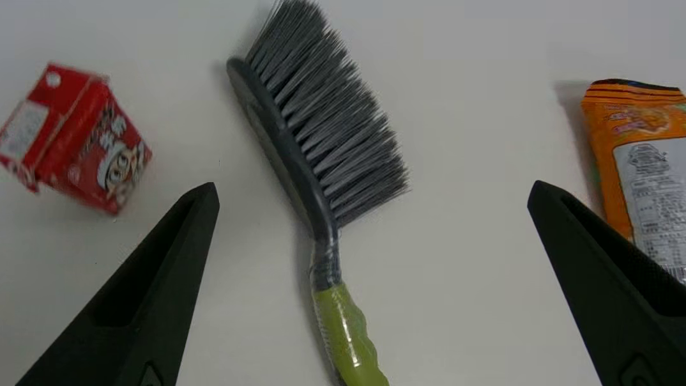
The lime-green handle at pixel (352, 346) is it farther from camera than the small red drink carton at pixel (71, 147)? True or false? True.
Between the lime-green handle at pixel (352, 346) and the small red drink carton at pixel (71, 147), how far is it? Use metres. 0.180 metres.
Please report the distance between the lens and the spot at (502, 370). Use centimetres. 28.7 centimetres.
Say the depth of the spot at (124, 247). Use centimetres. 25.7 centimetres.
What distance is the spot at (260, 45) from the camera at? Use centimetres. 26.0 centimetres.
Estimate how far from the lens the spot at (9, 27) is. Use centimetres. 27.5 centimetres.
